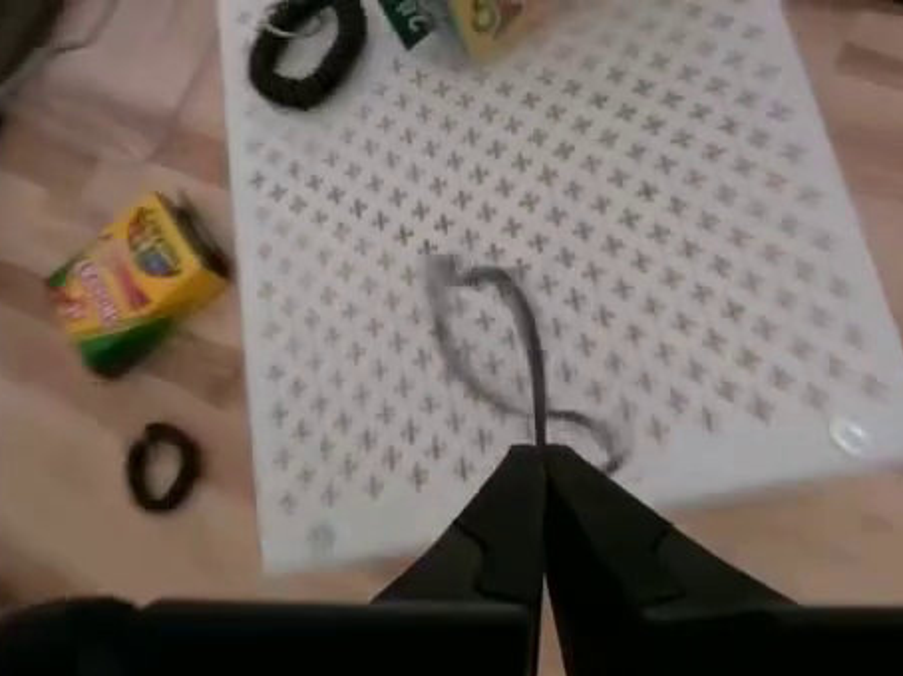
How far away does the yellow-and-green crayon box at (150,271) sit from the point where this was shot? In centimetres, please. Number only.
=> 39.9
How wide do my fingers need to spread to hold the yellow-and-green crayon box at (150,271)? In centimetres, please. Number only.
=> 10.7
